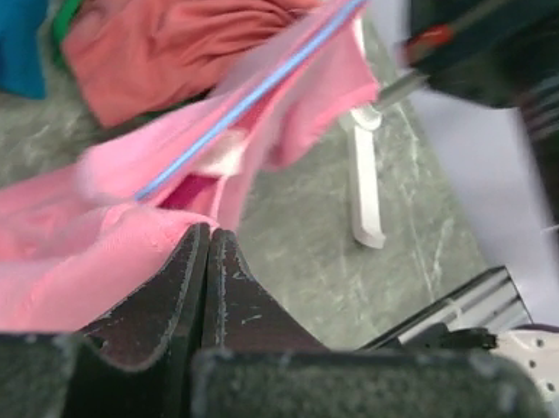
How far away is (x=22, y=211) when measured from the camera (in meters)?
0.443

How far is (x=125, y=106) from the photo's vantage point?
0.485m

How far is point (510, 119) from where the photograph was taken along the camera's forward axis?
2.613 feet

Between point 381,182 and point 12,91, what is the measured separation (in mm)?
470

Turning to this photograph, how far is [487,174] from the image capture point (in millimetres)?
840

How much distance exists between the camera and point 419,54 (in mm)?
200

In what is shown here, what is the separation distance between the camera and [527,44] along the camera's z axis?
0.178 meters

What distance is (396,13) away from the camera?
2.870 feet

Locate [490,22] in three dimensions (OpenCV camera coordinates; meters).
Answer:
(0.067, -0.059, 0.181)

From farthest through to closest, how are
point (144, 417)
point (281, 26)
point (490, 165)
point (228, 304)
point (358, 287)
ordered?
1. point (490, 165)
2. point (358, 287)
3. point (281, 26)
4. point (228, 304)
5. point (144, 417)

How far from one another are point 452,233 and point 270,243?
1.070 ft

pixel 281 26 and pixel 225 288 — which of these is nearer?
pixel 225 288

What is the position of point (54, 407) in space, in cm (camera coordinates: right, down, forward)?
(-1.3, 1.2, 3.3)

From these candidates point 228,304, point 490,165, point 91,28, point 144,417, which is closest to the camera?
point 144,417

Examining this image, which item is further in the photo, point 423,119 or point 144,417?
point 423,119

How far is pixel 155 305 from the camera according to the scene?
0.298 ft

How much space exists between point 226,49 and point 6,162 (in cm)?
22.3

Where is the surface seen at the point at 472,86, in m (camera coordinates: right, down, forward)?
(0.069, -0.044, 0.204)

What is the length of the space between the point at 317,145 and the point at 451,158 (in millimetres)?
264

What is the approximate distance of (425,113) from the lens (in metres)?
0.883

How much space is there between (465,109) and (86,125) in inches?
21.81

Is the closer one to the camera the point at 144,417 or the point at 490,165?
the point at 144,417

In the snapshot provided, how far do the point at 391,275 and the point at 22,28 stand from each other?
50.0 centimetres
